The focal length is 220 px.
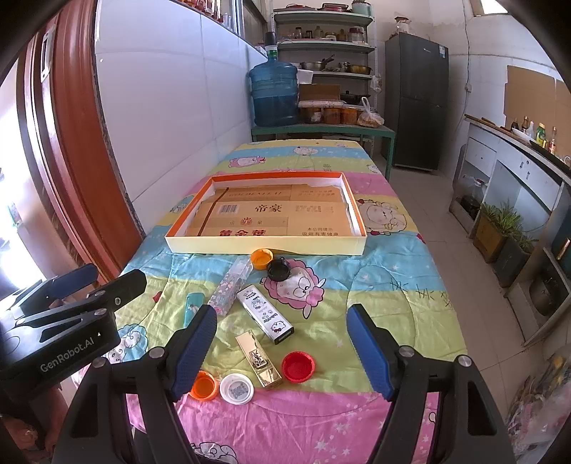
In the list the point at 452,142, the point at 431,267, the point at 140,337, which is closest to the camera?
the point at 140,337

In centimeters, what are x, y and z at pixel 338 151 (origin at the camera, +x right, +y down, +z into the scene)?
(18.8, -34.1, 69.1)

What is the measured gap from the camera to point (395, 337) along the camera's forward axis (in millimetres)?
201

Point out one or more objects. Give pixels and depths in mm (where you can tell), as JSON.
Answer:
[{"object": "shallow cream box", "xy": [264, 245], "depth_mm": 302}, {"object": "gold lipstick case", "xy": [259, 359], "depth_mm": 184}, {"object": "teal lighter", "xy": [191, 309]}, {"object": "clear patterned case", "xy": [230, 287]}, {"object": "white cartoon case", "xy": [266, 313], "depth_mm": 229}]

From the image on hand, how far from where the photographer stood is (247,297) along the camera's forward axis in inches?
9.73

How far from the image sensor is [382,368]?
0.223 feet

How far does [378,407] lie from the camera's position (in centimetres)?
14.8

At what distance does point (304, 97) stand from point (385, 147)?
1509mm

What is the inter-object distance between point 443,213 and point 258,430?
172.7 centimetres

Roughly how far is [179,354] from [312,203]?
14.35 inches

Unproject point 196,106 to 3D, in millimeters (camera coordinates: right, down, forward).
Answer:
(-254, -415, 502)

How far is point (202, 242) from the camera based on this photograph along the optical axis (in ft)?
1.003

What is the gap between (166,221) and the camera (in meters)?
0.401

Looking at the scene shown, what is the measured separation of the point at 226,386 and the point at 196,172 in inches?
21.82

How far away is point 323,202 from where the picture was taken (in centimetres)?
40.1

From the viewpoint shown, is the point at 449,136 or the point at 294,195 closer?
the point at 294,195

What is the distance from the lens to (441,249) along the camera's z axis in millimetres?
1025

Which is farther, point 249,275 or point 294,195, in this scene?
point 294,195
